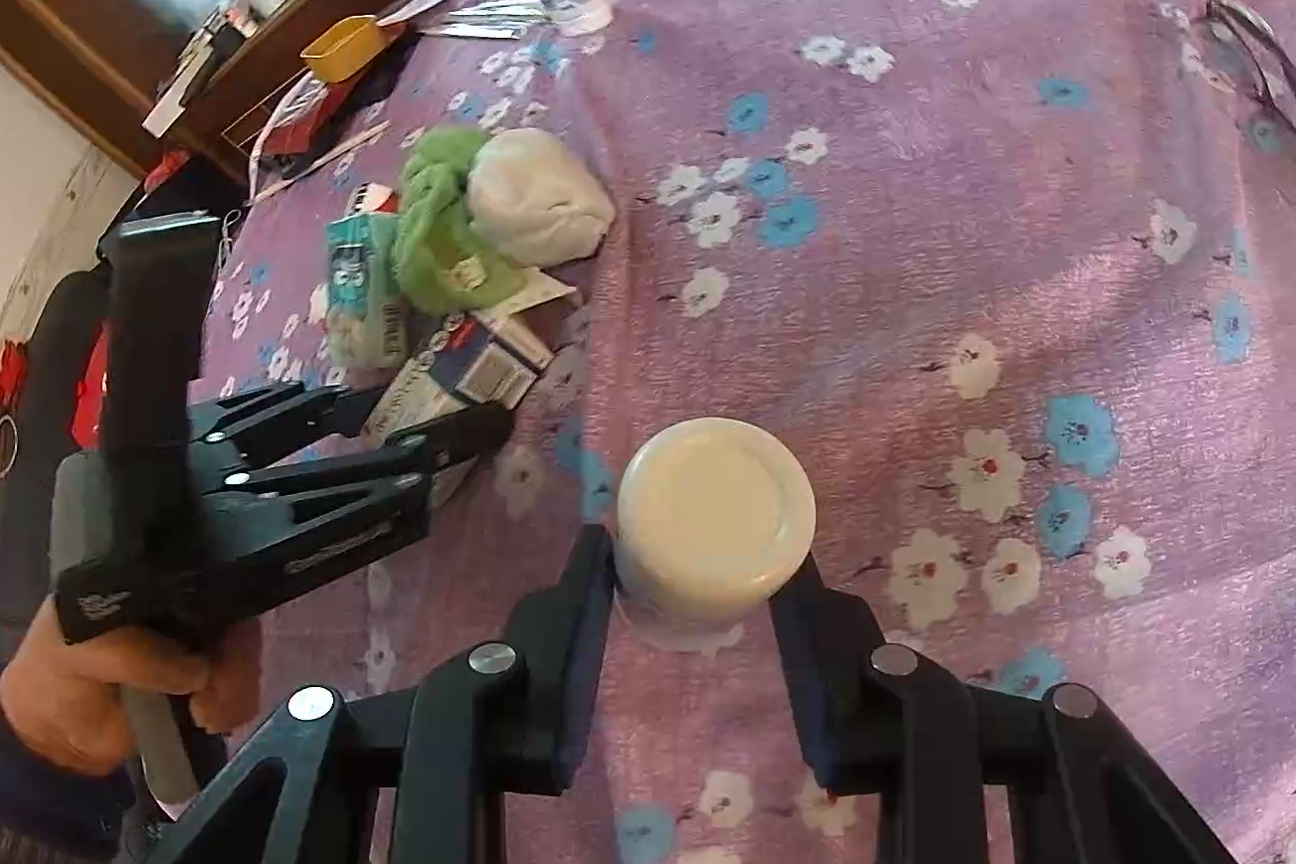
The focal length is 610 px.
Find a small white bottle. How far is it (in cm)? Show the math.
Position in the image: (711, 511)
Endpoints: (639, 450), (767, 600)
Size in pixels = sqrt((767 - 639)**2 + (600 - 450)**2) = 197 px
Real size ~ 3.4 cm
Distance = focal length * real size / size in pixels = 610 * 3.4 / 197 = 10.5 cm
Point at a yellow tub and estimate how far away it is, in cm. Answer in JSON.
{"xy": [342, 51], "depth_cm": 40.6}
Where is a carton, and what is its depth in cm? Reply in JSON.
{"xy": [418, 398], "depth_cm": 22.2}
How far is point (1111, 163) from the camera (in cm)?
18.1
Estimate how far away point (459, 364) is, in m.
0.221
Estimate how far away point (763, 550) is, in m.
0.094
